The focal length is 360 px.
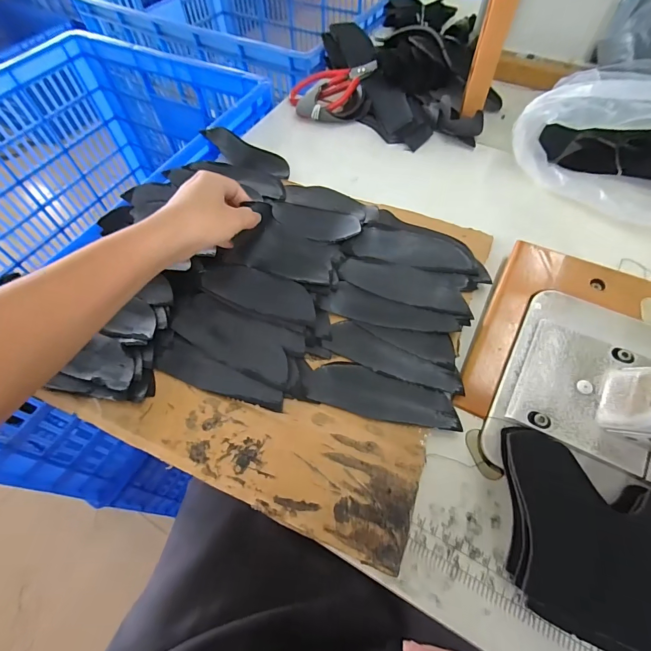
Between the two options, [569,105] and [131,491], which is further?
[131,491]

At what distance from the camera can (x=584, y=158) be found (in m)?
0.476

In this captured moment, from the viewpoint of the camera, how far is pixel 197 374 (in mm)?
340

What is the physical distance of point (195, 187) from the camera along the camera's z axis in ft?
0.988

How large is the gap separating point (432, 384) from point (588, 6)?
25.44 inches

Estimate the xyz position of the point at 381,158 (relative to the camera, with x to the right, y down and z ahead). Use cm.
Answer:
(7.9, -23.6, 51.4)

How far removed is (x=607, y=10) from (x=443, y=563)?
77.2 centimetres

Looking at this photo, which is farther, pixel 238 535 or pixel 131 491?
pixel 131 491

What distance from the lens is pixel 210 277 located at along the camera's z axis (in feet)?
1.289

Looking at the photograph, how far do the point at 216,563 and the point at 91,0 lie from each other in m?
1.156

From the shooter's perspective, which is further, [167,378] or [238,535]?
[238,535]

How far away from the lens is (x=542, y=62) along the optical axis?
596mm

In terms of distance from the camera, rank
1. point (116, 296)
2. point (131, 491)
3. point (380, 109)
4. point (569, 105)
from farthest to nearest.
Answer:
point (131, 491) → point (380, 109) → point (569, 105) → point (116, 296)

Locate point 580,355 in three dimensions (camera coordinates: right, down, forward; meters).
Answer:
(0.222, 0.026, 0.316)

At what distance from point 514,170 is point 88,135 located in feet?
2.824

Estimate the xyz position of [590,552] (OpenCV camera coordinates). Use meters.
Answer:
(0.183, 0.157, 0.252)

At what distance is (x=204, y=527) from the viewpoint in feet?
1.428

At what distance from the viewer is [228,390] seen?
0.332m

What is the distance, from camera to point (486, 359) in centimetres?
33.9

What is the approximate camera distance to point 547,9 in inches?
22.26

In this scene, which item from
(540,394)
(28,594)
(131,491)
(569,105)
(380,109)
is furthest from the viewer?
(28,594)

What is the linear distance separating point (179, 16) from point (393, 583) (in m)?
1.396

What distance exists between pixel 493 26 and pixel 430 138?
0.136 metres
